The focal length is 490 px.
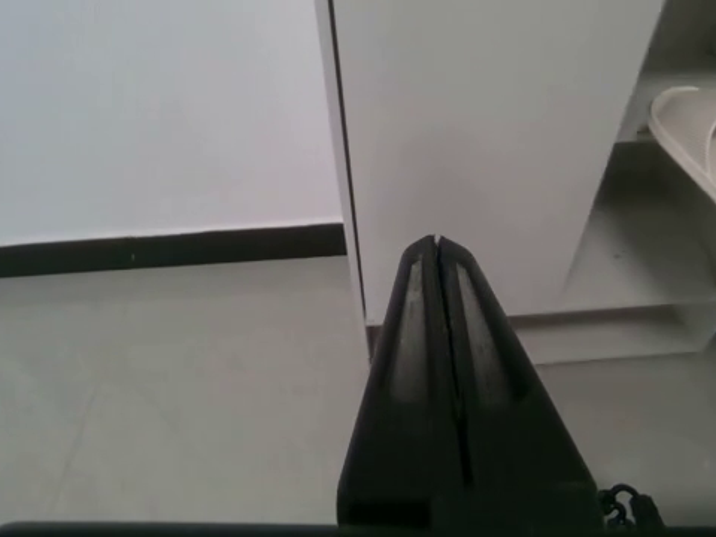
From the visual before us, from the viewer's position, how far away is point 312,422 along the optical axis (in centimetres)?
60.3

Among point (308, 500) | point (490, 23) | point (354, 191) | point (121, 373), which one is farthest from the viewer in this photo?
point (121, 373)

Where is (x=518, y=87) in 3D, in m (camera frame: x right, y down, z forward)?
(0.114, -0.129, 0.338)

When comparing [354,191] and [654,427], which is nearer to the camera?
[354,191]

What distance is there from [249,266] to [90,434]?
0.984ft

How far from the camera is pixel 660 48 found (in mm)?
544

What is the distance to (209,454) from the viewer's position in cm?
59.1

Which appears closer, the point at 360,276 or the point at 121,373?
the point at 360,276

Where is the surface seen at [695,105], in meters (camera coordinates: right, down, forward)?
(0.265, -0.129, 0.359)

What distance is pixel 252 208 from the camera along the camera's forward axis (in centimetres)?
70.5

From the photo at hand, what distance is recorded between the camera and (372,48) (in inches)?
12.44

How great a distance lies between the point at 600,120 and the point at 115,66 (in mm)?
519

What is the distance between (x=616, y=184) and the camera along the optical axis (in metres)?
0.639

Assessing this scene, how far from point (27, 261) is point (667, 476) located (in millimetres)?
918

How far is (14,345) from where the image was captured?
712 millimetres

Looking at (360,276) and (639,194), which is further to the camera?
(639,194)

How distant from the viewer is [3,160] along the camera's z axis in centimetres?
65.2

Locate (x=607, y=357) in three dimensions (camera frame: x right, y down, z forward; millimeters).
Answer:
(333, 118, 619)

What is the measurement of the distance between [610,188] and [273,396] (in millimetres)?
527

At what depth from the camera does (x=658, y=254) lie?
563mm

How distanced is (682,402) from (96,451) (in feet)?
2.414

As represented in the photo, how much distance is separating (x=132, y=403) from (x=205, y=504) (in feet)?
0.567

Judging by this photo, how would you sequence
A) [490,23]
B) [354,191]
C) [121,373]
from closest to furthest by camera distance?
[490,23] → [354,191] → [121,373]
